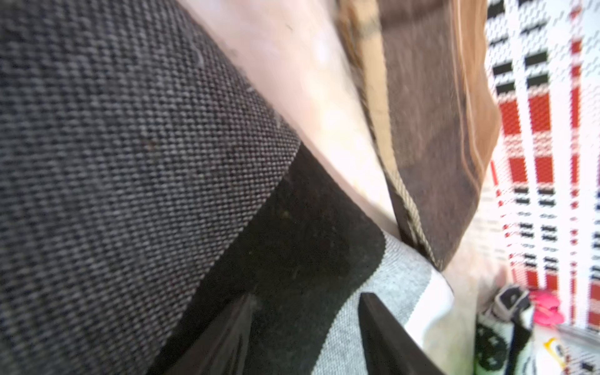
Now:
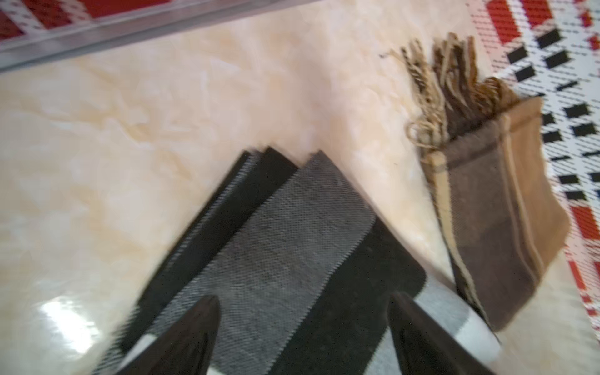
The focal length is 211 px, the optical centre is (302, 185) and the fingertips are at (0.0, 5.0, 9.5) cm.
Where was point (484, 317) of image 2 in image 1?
[430, 255]
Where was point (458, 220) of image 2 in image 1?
[399, 126]
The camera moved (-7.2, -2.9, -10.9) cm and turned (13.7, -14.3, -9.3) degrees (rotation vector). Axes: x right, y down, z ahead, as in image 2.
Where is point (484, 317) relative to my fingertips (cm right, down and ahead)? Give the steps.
In image 1: (430, 255)
Lens distortion: small
With the camera's turn undone = (430, 255) rotated by (-13.7, 14.3, 9.3) degrees = (522, 378)
Shift in y = 378 − 317 = 61 px
Pixels from centre = 378 − 185 = 193 px
Depth = (focal length × move down − pixels from centre × move ahead) ÷ shift = (211 × (-2.9) − 193 × (-10.9)) ÷ 61 = (-611.9 − (-2103.7)) ÷ 61 = 1491.8 ÷ 61 = 24.5 cm
Right of the camera ≈ 21.3 cm
Down from the camera ≈ 14.5 cm
From the fingertips = (right, down, depth) − fingertips = (21.3, 14.5, 24.5) − (0.0, 5.0, 9.5) = (21.3, 9.5, 15.0) cm
Would the fingertips close on that exact spot? no
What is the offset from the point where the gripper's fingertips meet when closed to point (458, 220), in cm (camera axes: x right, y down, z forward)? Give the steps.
In image 1: (399, 126)
Lens distortion: small, but non-square pixels can throw off triangulation
Estimated depth ≈ 23.9 cm
Right of the camera ≈ 17.7 cm
Down from the camera ≈ 3.8 cm
From the fingertips = (right, down, depth) − fingertips = (17.7, 3.8, 23.9) − (0.0, 5.0, 9.5) = (17.7, -1.2, 14.4) cm
Would the fingertips close on that exact spot? no
